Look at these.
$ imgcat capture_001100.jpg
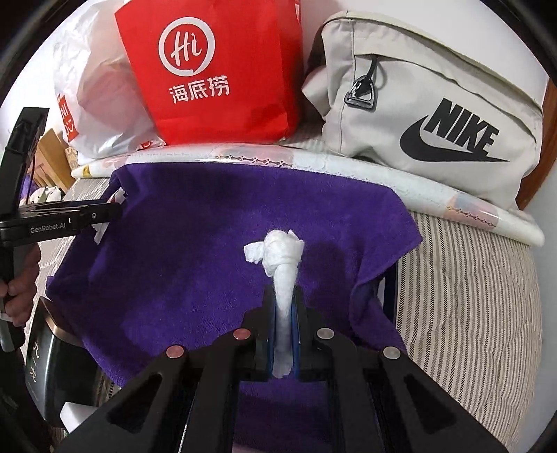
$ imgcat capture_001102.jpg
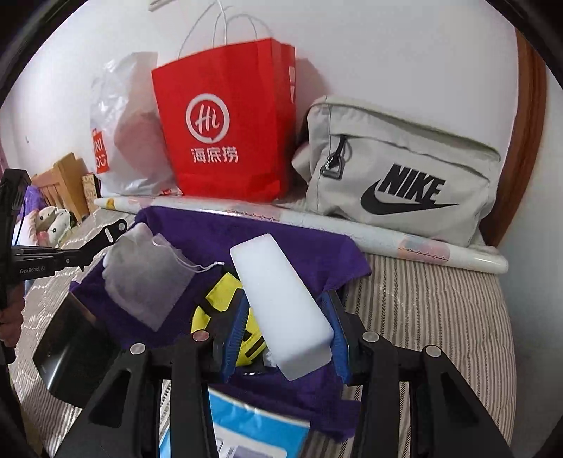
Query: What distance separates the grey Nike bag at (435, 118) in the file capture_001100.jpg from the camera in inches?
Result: Roughly 5.7 inches.
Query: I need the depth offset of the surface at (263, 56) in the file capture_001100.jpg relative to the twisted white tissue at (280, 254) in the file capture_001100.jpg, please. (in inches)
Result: Just about 1.9 inches.
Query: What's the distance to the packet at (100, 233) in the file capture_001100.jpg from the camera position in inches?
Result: 7.7 inches or so.
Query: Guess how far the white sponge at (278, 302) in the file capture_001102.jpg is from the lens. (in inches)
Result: About 4.3 inches.
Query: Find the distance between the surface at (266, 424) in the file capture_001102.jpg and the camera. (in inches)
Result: 4.0 inches, roughly.
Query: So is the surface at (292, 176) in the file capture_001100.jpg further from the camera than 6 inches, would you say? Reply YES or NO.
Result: YES
